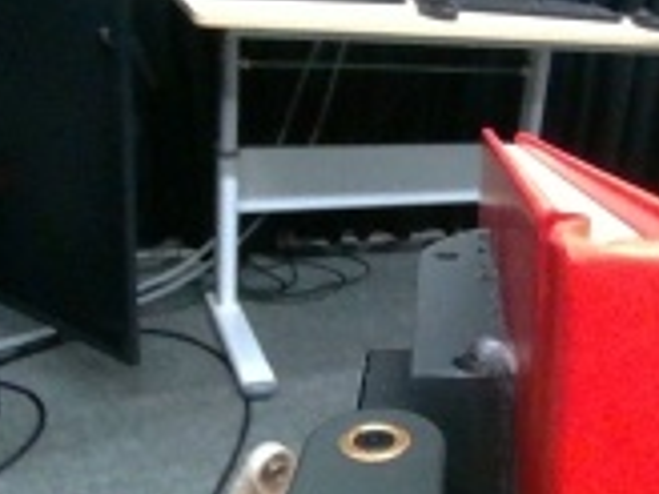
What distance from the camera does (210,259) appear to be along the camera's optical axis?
7.332 ft

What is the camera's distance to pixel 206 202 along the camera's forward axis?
2.21 m

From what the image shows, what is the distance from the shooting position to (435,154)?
2167mm

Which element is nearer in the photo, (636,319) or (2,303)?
(636,319)

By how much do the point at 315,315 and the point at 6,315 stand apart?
67.1 centimetres

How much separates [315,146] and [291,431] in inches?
28.24

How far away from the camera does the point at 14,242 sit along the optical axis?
5.960 feet

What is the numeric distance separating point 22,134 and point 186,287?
64.6cm

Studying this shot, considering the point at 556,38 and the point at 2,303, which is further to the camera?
the point at 2,303

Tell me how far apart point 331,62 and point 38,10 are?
0.72m

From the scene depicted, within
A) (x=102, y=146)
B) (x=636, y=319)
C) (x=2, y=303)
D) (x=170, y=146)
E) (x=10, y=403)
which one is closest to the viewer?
(x=636, y=319)

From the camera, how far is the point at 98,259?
5.482 feet

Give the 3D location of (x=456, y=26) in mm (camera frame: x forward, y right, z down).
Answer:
(1626, 241, -416)

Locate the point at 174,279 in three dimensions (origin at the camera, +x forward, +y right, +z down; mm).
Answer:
(2178, -359, 77)

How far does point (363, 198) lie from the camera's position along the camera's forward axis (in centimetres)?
209.6

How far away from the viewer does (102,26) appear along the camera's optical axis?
1.48 meters

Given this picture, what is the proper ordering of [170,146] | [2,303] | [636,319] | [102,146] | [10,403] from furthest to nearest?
[170,146]
[2,303]
[10,403]
[102,146]
[636,319]

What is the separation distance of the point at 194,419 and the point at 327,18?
0.79 m

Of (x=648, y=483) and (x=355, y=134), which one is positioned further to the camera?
(x=355, y=134)

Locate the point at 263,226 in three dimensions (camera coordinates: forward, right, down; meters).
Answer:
(2.358, -0.164, -0.053)

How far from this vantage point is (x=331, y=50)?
2080 millimetres

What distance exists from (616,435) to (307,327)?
6.616 ft

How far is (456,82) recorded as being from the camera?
2221 mm
